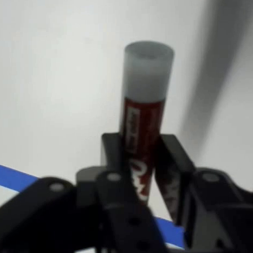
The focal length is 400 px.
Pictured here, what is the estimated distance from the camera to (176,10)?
0.758 ft

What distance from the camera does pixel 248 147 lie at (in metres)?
0.271

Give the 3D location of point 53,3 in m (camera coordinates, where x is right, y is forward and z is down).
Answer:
(-0.045, 0.240, -0.077)

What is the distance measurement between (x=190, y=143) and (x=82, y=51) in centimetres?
9.5

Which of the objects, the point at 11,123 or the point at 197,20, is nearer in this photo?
the point at 197,20

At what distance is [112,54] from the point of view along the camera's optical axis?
252mm

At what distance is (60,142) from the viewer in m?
0.298

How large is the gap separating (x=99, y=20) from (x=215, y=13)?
6.6cm

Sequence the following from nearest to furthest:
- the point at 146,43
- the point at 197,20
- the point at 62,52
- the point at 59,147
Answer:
the point at 146,43, the point at 197,20, the point at 62,52, the point at 59,147

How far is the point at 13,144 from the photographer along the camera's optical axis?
12.13 inches

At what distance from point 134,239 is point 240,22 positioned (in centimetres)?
17.0

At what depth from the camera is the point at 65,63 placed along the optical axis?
0.261 meters

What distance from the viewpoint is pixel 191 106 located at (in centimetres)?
26.2

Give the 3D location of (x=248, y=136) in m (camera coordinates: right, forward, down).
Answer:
(0.076, 0.266, 0.006)

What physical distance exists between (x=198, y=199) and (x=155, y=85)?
0.157 ft

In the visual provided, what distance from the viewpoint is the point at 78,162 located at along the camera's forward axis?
0.305 m

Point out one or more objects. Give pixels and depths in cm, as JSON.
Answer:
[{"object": "marker", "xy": [144, 116], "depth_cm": 15.6}]

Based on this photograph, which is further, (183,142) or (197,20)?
(183,142)
